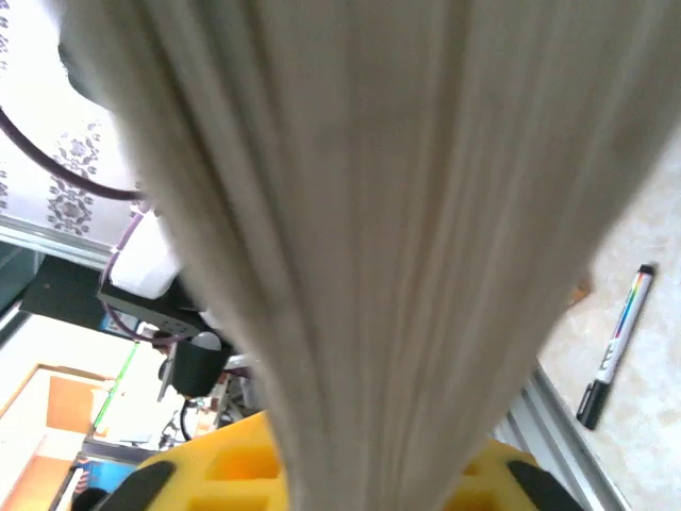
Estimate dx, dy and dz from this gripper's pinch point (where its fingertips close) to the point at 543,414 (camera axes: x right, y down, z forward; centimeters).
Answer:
(19.1, 11.1, 29.9)

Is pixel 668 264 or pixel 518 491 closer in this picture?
pixel 518 491

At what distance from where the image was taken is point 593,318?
373mm

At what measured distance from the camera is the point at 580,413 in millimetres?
345

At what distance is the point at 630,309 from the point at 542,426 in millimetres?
136

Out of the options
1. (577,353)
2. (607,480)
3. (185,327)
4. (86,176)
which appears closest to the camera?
(607,480)

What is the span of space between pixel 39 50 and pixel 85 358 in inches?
131.04

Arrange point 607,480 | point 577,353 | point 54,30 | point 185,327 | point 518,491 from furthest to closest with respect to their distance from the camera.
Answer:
point 54,30 → point 185,327 → point 577,353 → point 607,480 → point 518,491

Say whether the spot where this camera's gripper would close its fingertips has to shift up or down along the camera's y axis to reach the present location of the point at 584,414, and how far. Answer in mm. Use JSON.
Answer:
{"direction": "down", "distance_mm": 92}

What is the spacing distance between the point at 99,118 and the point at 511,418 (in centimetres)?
71.7

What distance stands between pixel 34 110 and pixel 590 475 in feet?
2.773

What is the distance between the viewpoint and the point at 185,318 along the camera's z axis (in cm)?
46.8

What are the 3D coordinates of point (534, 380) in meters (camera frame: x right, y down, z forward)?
(0.195, 0.121, 0.417)

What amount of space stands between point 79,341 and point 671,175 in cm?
378.2

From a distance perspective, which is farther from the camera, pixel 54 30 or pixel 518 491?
pixel 54 30

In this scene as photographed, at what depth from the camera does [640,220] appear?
1.177 feet

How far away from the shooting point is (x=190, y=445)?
7.0 cm

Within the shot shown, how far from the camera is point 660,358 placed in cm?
30.8

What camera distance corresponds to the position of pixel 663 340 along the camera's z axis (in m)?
0.310

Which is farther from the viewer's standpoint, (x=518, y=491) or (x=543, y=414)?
(x=543, y=414)

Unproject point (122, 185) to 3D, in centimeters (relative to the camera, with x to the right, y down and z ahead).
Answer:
(-37.5, -12.8, 71.6)

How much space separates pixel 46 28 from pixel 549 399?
793 millimetres

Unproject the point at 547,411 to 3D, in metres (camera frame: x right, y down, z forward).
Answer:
(0.194, 0.142, 0.390)

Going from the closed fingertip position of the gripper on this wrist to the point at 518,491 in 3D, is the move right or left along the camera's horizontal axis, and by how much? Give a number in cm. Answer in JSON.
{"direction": "right", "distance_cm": 2.4}

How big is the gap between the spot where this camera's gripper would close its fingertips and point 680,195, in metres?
0.372

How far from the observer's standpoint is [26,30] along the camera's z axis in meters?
0.587

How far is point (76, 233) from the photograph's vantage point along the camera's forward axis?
0.759 metres
